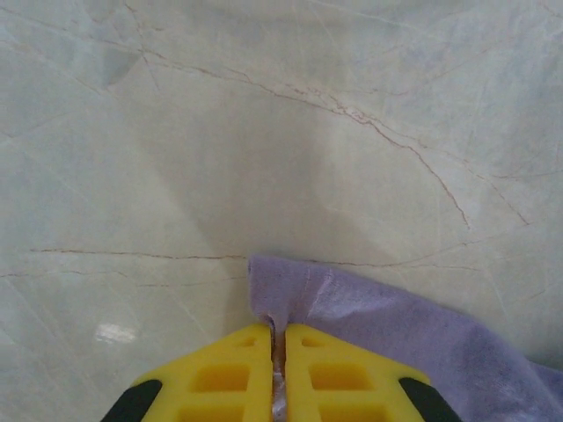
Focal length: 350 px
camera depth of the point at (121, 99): 8.4 cm
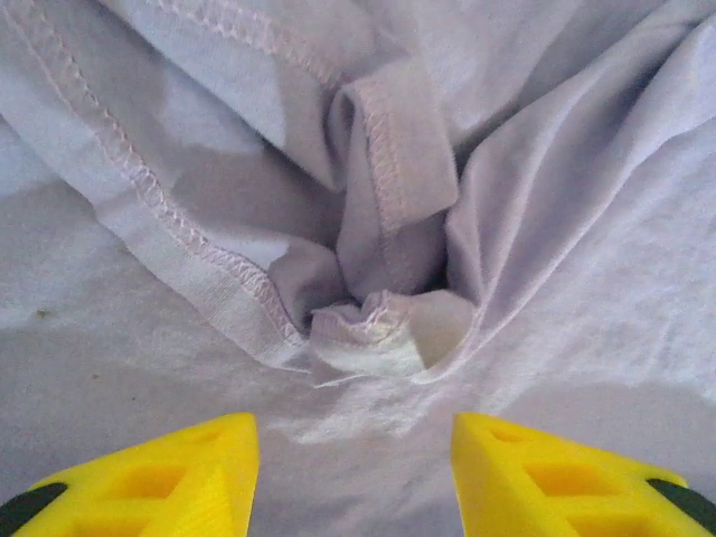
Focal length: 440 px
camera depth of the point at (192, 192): 12.1 cm
